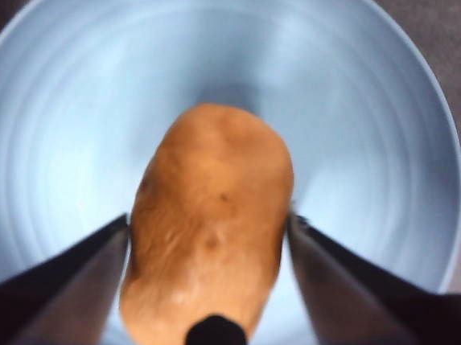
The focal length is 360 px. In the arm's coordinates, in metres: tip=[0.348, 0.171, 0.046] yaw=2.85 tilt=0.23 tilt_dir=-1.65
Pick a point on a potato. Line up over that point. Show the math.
Potato: pixel (208, 218)
Going straight down, the gripper lands at: (209, 222)
Gap right in the image ≈ 0.001 m
Gap up in the image ≈ 0.012 m
Image right, in the arm's axes = (cos(yaw), sin(yaw)) = (cos(2.85), sin(2.85)) = (-0.958, 0.287)
Image up, in the arm's axes = (-sin(yaw), cos(yaw)) = (-0.287, -0.958)
Move = gap right * image right + gap up * image up = 0.001 * (-0.958, 0.287) + 0.012 * (-0.287, -0.958) = (-0.004, -0.011) m
New position = tip + move = (0.348, 0.171) + (-0.004, -0.011) = (0.344, 0.160) m
Length of the move = sqrt((-0.004)^2 + (-0.011)^2) = 0.012 m
Already lined up (within 0.02 m)? 0.012 < 0.02, so yes
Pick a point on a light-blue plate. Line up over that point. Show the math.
Light-blue plate: pixel (50, 121)
Going straight down, the gripper lands at: (209, 222)
Gap right in the image ≈ -0.069 m
Gap up in the image ≈ 0.035 m
Image right, in the arm's axes = (cos(yaw), sin(yaw)) = (cos(2.85), sin(2.85)) = (-0.958, 0.287)
Image up, in the arm's axes = (-sin(yaw), cos(yaw)) = (-0.287, -0.958)
Move = gap right * image right + gap up * image up = -0.069 * (-0.958, 0.287) + 0.035 * (-0.287, -0.958) = (0.056, -0.053) m
New position = tip + move = (0.348, 0.171) + (0.056, -0.053) = (0.404, 0.118) m
Length of the move = sqrt(0.056^2 + (-0.053)^2) = 0.077 m
Already lined up (within 0.02 m)? 0.077 >= 0.02, so no
